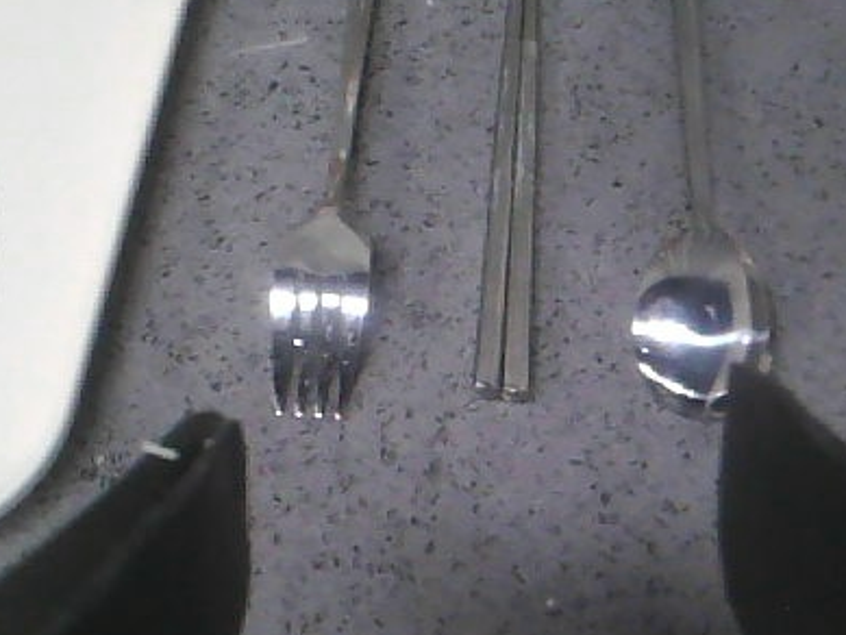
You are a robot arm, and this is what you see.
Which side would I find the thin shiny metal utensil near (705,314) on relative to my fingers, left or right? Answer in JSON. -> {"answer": "right"}
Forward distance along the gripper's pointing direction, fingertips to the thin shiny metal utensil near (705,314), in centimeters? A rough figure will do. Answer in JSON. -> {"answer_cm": 15}
